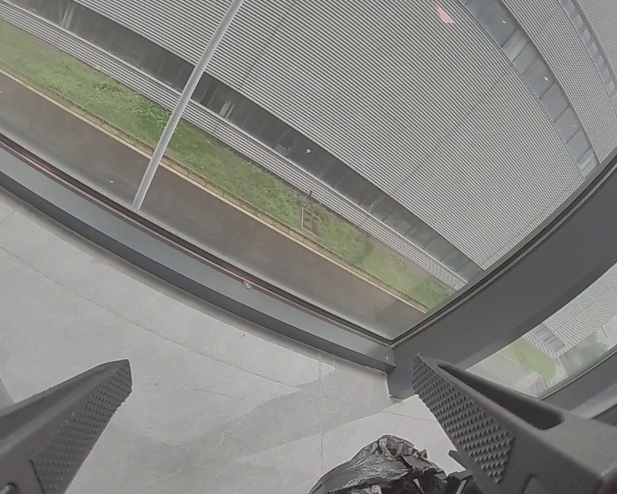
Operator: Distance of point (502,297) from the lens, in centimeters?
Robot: Approximately 69.0 centimetres.
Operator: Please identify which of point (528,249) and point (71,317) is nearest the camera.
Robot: Point (71,317).
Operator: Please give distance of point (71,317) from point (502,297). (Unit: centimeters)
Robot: Approximately 93.3 centimetres.
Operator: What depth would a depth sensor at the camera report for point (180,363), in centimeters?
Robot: Approximately 51.6 centimetres.
